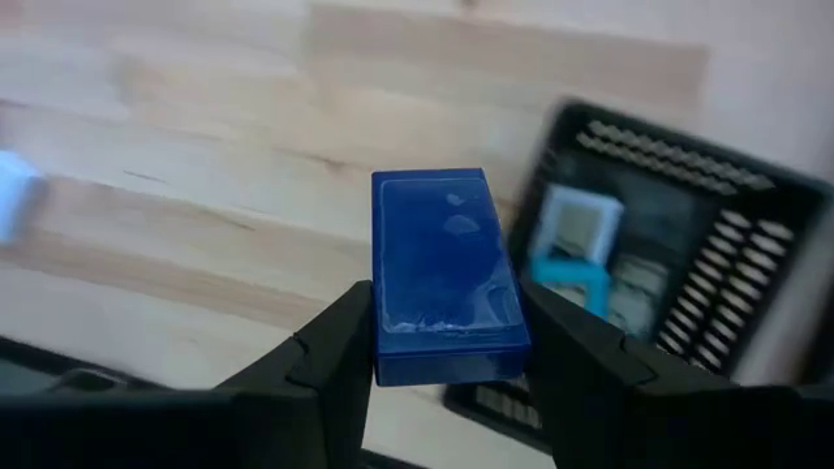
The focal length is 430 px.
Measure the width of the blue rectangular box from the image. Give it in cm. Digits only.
3
